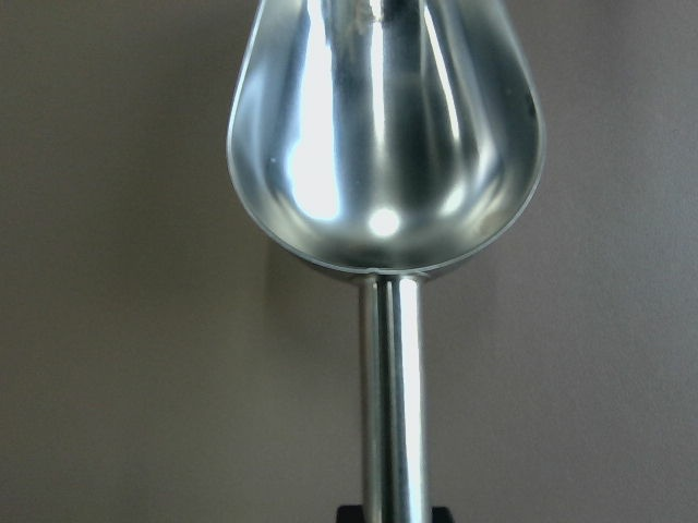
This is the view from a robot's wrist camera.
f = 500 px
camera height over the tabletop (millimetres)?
204 mm.
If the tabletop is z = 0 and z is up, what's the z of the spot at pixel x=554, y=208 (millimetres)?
0 mm.
